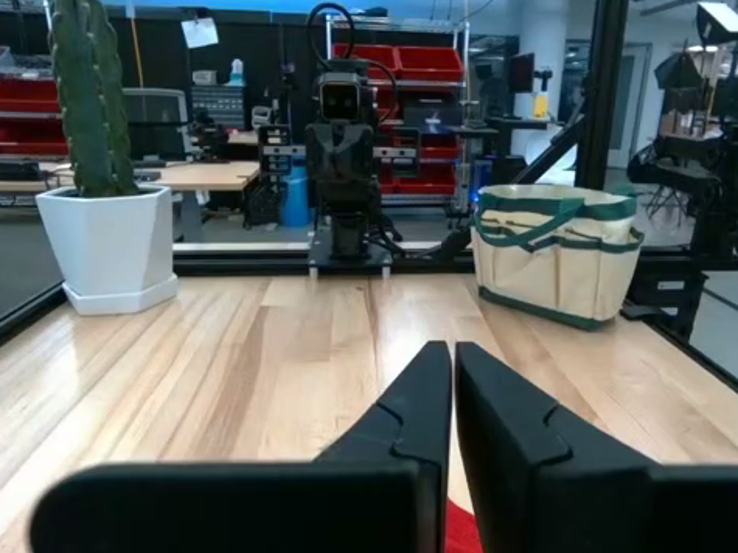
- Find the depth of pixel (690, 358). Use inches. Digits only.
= 20.0
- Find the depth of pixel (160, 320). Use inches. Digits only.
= 24.0
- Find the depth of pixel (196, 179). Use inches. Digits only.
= 83.7
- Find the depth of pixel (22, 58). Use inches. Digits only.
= 182.8
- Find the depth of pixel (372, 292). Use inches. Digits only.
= 27.4
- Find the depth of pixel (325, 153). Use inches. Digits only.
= 21.1
